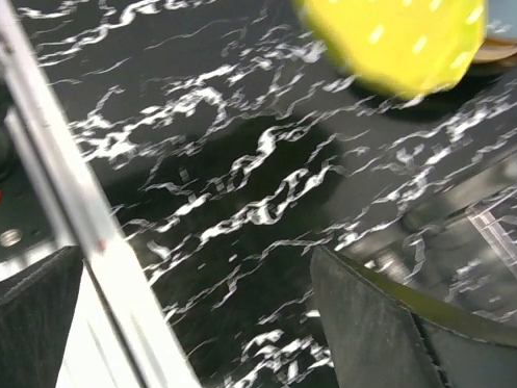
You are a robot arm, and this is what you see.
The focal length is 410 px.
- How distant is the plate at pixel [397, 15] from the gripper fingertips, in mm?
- The fingertips are 269 millimetres from the plate at pixel [397, 15].
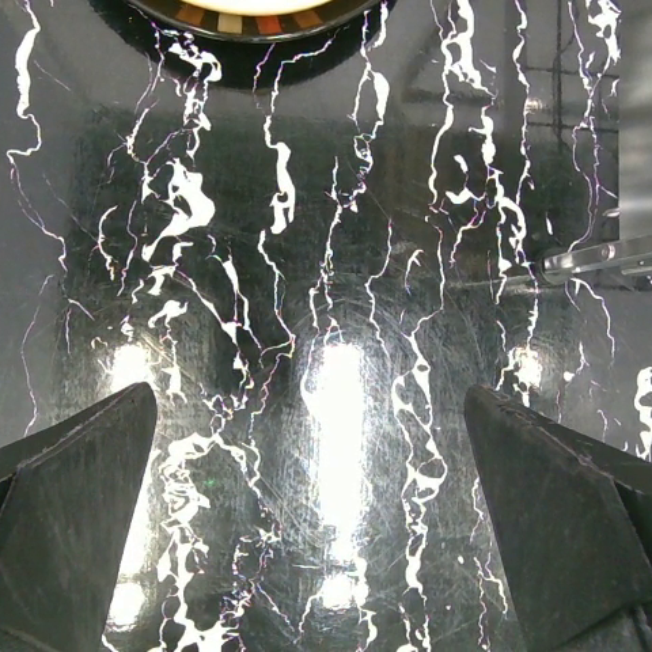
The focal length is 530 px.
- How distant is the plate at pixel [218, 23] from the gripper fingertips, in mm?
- The fingertips are 224 millimetres from the plate at pixel [218, 23].
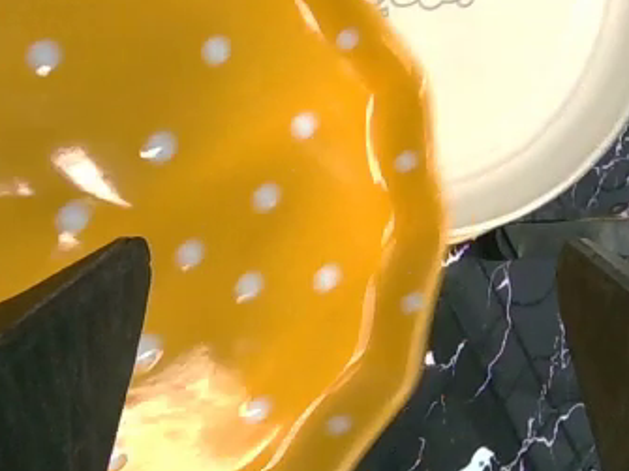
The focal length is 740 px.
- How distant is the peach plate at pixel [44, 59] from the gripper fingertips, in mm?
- The fingertips are 104 millimetres from the peach plate at pixel [44, 59].
